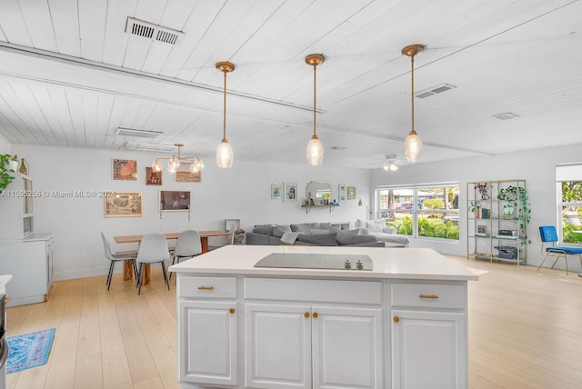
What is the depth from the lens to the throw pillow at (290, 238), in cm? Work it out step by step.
Opposite edges: (280, 238), (297, 238)
True size parallel to the image plane ≈ 29.9 cm
Size in pixels = 297 − 280 = 17 px
Focal length ≈ 320 px
Depth = focal length × true size / size in pixels = 320 × 29.9 / 17 = 562.8 cm
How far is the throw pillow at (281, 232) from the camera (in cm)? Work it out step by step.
Opposite edges: (272, 230), (291, 230)
True size parallel to the image plane ≈ 38.0 cm
Size in pixels = 291 − 272 = 19 px
Depth = focal length × true size / size in pixels = 320 × 38.0 / 19 = 640.0 cm
